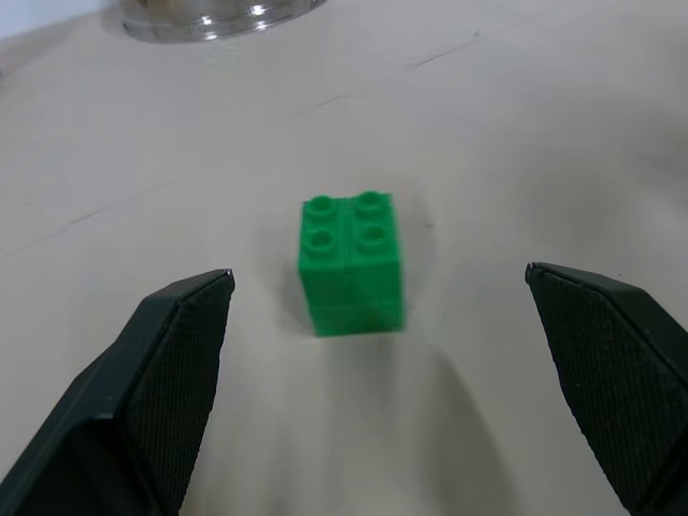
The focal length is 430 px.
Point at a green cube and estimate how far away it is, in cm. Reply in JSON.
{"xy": [349, 263], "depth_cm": 12.6}
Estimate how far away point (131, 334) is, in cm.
6.7
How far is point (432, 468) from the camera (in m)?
0.117
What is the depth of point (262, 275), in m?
0.175
